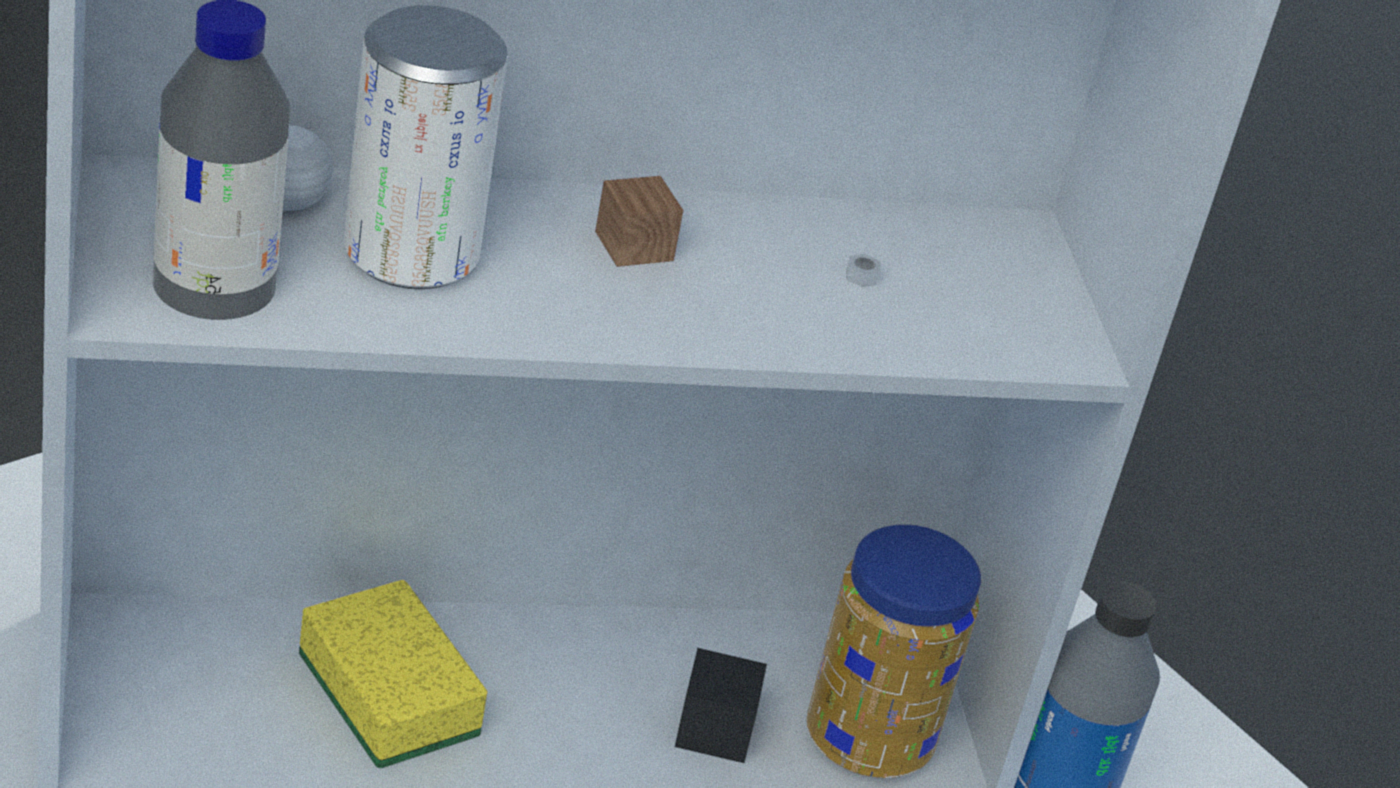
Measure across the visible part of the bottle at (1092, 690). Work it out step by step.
True span ≈ 5.6 cm
Endpoints: (1051, 677), (1149, 710)
Span in the image = √((1149 - 1051)² + (710 - 677)²) = 103 px
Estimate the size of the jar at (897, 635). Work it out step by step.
True span ≈ 14.4 cm
Endpoints: (855, 772), (930, 528)
Span in the image = √((930 - 855)² + (772 - 528)²) = 255 px
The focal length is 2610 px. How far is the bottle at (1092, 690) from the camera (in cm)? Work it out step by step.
Distance = focal length · true span / span in the image = 2610 · 5.6 / 103 = 141.9 cm
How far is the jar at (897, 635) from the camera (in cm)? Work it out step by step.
Distance = focal length · true span / span in the image = 2610 · 14.4 / 255 = 147.4 cm
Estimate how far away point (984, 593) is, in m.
1.486
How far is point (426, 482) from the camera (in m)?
1.456
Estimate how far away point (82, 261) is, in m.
1.223
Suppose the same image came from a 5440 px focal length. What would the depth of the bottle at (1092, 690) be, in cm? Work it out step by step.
Distance = focal length · true span / span in the image = 5440 · 5.6 / 103 = 295.8 cm
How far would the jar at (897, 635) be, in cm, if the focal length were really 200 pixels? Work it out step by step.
Distance = focal length · true span / span in the image = 200 · 14.4 / 255 = 11.3 cm
